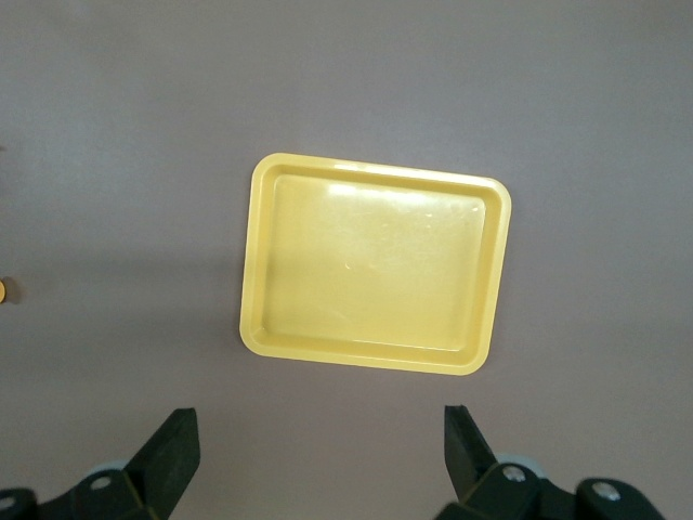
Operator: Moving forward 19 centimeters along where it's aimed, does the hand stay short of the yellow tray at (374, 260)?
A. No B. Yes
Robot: B
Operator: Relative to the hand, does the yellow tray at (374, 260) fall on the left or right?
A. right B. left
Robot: A
